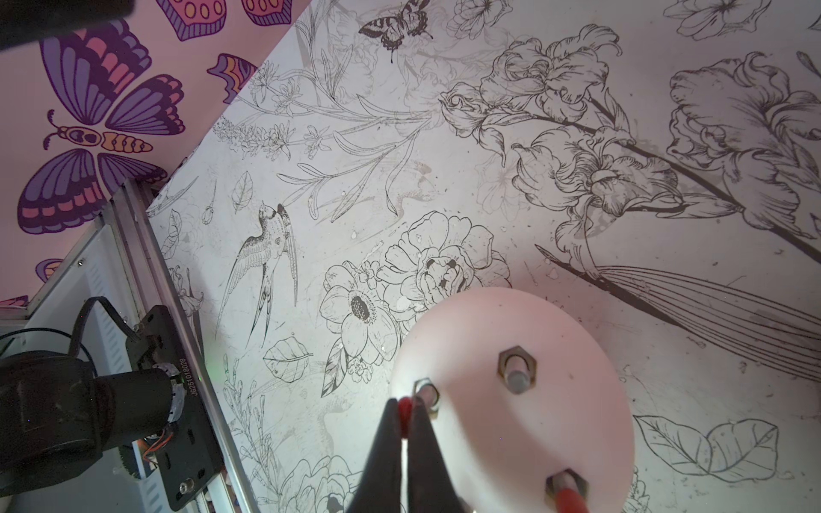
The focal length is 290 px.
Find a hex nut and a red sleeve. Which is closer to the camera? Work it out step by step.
Hex nut: at (504, 359), depth ≈ 11.4 cm
Red sleeve: at (404, 407), depth ≈ 9.3 cm
Compare the depths: 9.3 < 11.4
Closer: red sleeve
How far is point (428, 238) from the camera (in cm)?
25.2
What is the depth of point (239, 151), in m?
0.358
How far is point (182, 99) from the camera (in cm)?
40.6
